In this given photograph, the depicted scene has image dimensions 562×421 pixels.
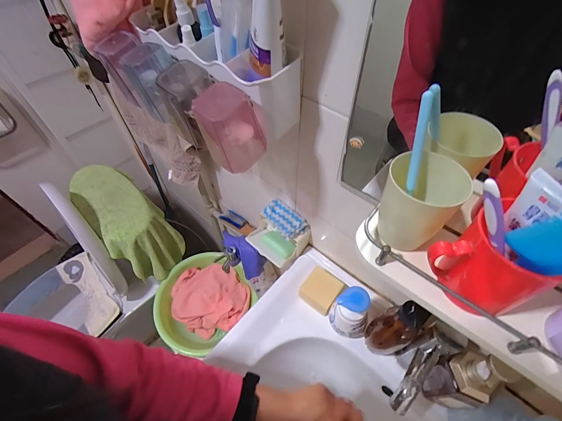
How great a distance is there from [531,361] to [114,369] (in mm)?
434

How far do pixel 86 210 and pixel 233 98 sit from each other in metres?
0.820

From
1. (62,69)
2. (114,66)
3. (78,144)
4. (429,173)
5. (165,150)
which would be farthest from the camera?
(78,144)

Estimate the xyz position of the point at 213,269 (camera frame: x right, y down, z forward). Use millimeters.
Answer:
(-252, 219, 1070)

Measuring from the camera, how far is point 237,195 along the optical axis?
91.0 centimetres

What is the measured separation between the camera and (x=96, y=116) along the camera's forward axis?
110.0 cm

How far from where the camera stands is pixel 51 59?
0.952 m

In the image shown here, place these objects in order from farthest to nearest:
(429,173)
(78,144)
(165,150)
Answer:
(78,144) > (165,150) > (429,173)

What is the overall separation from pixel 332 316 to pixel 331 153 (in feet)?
1.077

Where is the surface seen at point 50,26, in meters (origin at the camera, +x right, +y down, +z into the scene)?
(-0.695, -0.555, 0.864)

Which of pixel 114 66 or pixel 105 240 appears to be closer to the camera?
pixel 114 66

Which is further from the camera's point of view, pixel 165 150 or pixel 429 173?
pixel 165 150

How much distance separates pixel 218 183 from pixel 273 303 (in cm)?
41.3

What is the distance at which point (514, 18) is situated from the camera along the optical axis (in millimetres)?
535

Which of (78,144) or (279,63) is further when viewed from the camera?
(78,144)

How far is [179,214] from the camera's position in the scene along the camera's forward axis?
1.497 meters

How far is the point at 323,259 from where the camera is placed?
690 mm

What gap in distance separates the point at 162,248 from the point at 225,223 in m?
0.251

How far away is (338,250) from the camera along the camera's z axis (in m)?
0.760

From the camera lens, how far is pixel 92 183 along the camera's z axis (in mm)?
978

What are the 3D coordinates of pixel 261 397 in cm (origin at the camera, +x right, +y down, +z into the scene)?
(-2.6, 25.0, 38.3)

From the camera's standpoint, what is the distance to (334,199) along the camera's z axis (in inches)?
22.37

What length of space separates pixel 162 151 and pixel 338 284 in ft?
2.054
